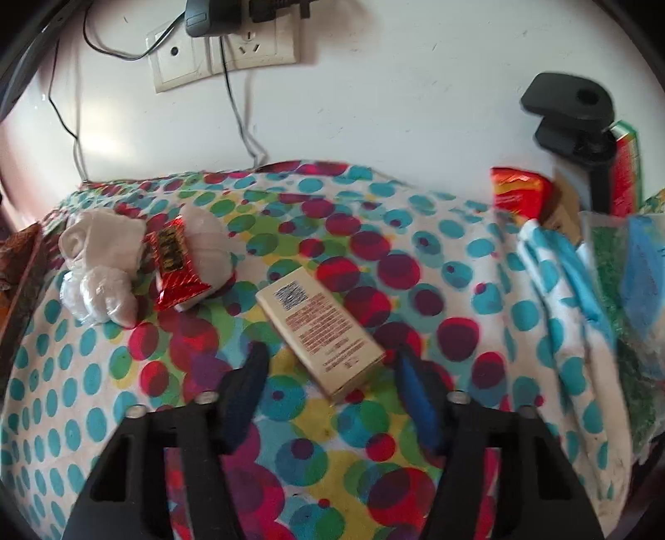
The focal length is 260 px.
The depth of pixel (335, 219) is 19.9 cm.
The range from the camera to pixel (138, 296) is 15.3 cm.
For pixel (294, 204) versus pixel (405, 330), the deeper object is pixel (294, 204).
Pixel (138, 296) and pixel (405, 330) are 19.0 cm apart.
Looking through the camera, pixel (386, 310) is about 14.7 cm away.
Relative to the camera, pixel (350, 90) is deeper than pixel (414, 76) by 2.3 cm.
